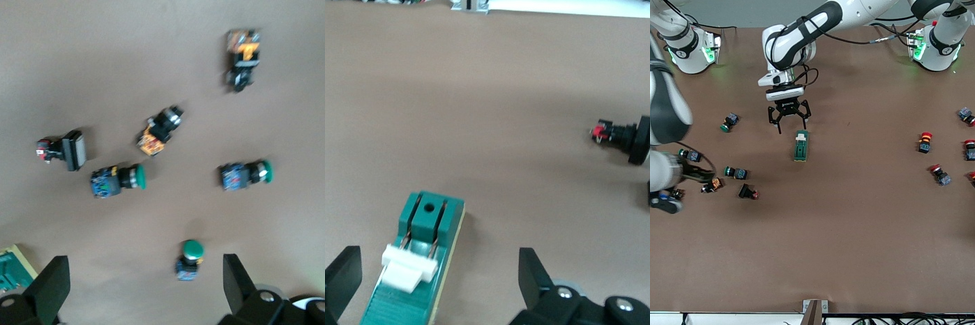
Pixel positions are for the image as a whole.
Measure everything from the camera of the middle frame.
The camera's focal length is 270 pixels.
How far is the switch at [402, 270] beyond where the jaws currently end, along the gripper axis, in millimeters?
About 17 millimeters along the axis.
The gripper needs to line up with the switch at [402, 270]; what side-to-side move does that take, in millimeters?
Should be 26 millimeters left.
